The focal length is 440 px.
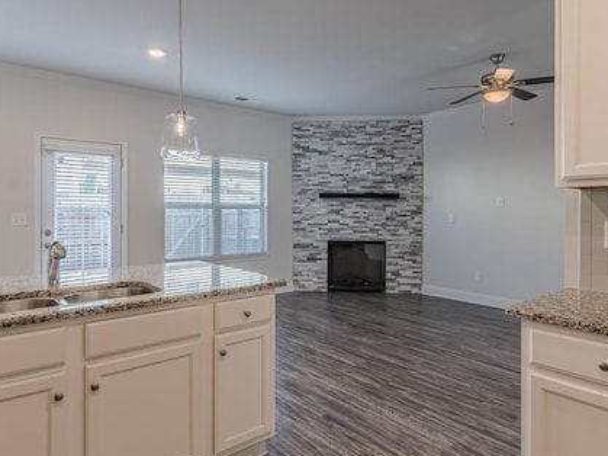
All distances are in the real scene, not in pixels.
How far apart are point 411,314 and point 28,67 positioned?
4.97 metres

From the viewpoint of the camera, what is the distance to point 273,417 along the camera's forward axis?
2329 mm

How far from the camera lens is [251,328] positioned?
222 cm

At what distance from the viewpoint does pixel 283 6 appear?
2965mm

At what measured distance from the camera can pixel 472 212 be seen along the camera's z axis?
5.95 meters

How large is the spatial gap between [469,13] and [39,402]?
3.35 metres

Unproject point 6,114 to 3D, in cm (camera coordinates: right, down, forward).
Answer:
(-293, -113, 426)

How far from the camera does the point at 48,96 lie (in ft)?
14.8

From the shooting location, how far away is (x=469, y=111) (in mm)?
5902

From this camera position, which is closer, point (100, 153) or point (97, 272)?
point (97, 272)

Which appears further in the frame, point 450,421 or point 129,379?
point 450,421

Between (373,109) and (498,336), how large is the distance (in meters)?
3.42

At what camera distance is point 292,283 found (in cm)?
674

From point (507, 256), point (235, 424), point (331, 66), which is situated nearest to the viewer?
point (235, 424)

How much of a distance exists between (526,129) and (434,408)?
3891 mm

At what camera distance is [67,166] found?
4.67m

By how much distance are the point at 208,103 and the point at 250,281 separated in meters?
4.11

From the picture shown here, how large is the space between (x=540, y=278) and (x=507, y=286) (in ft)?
1.44

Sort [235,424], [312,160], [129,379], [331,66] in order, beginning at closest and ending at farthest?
[129,379] < [235,424] < [331,66] < [312,160]

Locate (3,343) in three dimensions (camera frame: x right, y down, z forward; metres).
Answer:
(-1.04, 0.40, 1.52)

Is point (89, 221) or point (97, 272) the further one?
point (89, 221)

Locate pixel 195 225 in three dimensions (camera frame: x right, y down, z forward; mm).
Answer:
(-1435, -36, 5757)

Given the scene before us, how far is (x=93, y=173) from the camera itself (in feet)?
16.0
